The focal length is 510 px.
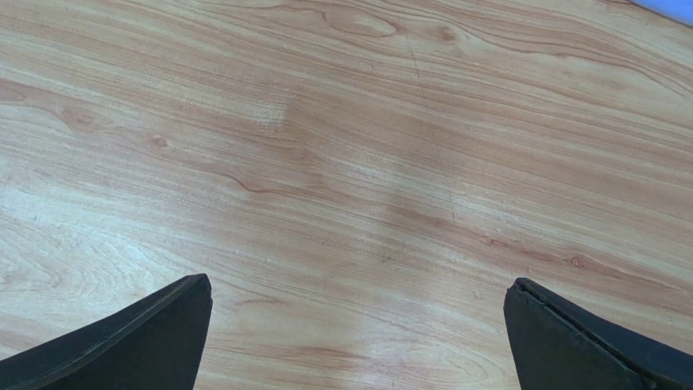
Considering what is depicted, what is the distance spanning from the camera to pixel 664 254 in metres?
0.312

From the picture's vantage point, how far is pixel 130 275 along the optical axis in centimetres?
30.3

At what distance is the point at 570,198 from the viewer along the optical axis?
1.023 ft

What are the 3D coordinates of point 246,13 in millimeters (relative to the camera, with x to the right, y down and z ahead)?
(-59, -107, 310)

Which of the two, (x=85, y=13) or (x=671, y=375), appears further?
(x=85, y=13)

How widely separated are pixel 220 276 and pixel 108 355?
0.715 feet

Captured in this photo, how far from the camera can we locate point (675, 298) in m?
0.312

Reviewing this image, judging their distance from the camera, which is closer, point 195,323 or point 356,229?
point 195,323

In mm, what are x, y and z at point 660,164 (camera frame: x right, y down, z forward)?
(196, -19, 314)

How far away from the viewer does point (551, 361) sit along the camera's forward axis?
11.0cm

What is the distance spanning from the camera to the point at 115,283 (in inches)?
11.93

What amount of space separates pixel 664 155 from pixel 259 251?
0.846 ft

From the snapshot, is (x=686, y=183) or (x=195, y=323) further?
(x=686, y=183)

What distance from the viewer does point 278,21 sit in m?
0.311

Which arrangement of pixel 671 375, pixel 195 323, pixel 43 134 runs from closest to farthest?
1. pixel 671 375
2. pixel 195 323
3. pixel 43 134

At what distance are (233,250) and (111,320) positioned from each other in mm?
200

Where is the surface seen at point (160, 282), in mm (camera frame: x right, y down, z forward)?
(-111, 52, 304)

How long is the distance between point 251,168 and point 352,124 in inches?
2.58

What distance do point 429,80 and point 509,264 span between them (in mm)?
123

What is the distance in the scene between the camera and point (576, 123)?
1.028ft

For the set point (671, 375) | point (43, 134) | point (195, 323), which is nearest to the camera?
point (671, 375)

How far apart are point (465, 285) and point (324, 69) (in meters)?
0.156

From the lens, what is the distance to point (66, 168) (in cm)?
30.4
